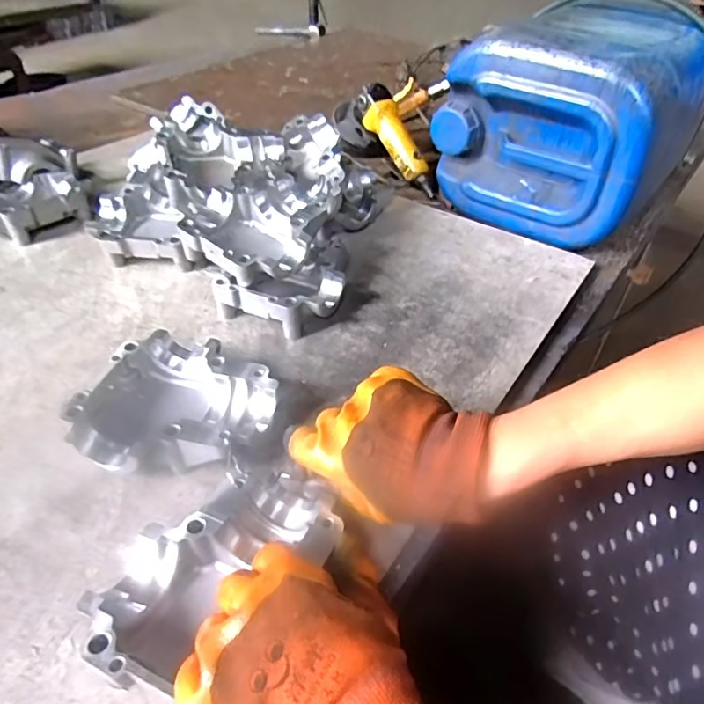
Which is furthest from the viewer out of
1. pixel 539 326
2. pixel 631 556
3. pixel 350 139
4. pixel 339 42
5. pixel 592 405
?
pixel 339 42

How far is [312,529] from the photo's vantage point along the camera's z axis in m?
0.346

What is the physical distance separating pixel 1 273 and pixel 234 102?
0.613m

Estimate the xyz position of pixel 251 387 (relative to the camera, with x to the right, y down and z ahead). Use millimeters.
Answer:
(-83, 30, 453)

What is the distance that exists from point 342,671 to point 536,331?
1.375ft

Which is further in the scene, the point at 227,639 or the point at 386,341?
the point at 386,341

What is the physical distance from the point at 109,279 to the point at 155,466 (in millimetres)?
298

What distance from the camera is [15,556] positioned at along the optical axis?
382mm

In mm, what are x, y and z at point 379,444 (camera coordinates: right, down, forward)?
(18, 60, 338)

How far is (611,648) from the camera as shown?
21.77 inches

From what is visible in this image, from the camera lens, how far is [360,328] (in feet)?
1.884

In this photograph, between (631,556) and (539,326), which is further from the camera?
(539,326)

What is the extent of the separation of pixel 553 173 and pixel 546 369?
29.2 cm

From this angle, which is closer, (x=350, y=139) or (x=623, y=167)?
(x=623, y=167)

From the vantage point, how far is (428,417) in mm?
343

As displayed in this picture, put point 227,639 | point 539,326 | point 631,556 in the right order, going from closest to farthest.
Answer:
point 227,639
point 631,556
point 539,326

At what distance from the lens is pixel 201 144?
69.9 cm

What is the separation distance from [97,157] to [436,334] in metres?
0.658

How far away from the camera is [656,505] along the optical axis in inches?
16.28

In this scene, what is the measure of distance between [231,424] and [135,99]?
3.036ft

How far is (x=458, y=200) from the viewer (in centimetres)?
79.2

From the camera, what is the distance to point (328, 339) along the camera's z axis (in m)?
0.564

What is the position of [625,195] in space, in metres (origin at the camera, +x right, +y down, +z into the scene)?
(0.340, -0.194, 0.646)
